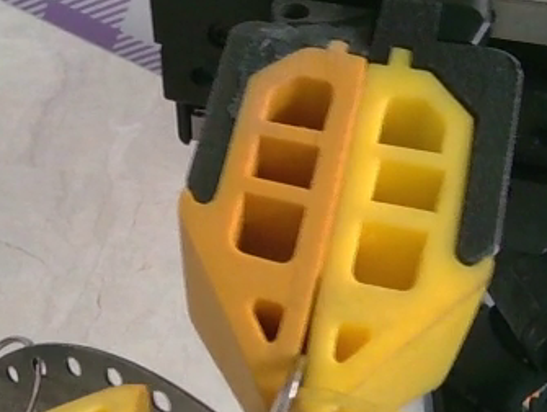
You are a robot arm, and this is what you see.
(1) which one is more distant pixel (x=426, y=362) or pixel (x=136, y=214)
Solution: pixel (x=136, y=214)
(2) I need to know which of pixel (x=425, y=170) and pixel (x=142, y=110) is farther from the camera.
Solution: pixel (x=142, y=110)
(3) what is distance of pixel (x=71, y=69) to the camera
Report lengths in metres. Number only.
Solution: 0.588
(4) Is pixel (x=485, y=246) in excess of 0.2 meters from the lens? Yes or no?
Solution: no
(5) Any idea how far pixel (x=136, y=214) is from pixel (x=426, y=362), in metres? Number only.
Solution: 0.408
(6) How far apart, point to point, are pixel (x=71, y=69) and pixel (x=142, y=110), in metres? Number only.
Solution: 0.079
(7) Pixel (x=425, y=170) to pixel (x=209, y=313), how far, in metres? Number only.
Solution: 0.042
